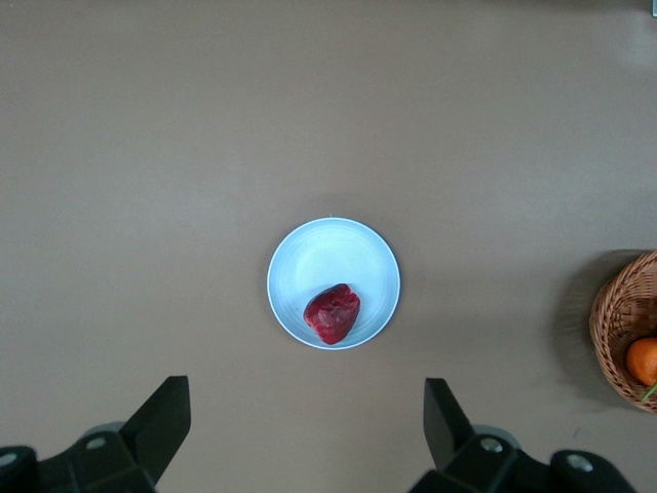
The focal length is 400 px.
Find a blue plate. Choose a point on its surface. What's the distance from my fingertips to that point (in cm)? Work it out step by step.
Where the fingertips would meet: at (306, 401), depth ≈ 16.4 cm
Blue plate: at (354, 252), depth ≈ 61.4 cm
Ahead = object depth - fingertip depth = 61.4 - 16.4 = 45.0 cm
Right of the fingertips ≈ 4.5 cm
Down from the fingertips ≈ -6.0 cm
Distance = sqrt(ahead^2 + right^2 + down^2) = sqrt(45.0^2 + 4.5^2 + (-6.0)^2) = 45.6 cm
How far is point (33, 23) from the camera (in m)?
0.618
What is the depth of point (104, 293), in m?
0.629
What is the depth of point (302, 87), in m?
0.613
